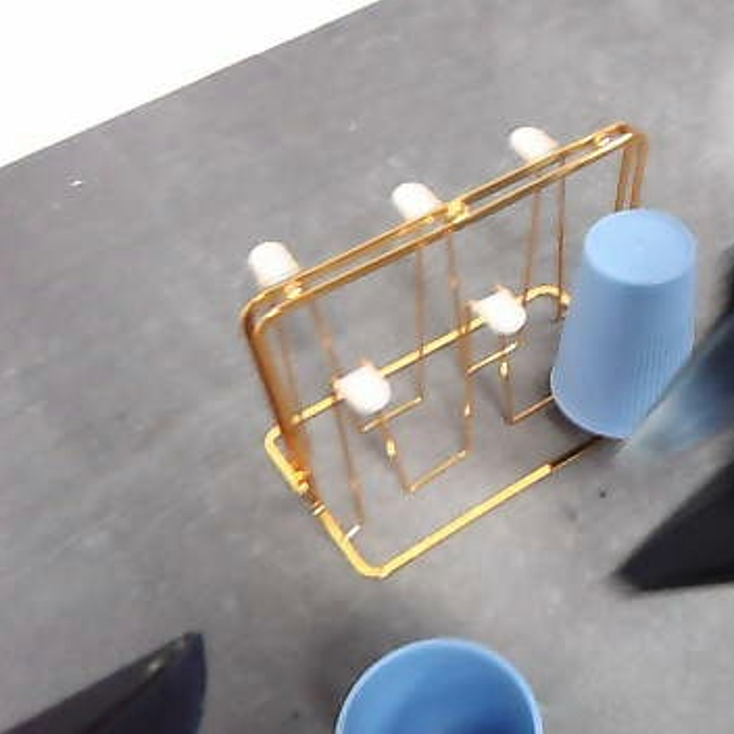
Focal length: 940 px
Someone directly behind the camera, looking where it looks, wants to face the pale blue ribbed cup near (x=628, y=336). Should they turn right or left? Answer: Right.
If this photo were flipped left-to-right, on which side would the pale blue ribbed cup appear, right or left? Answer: Left.
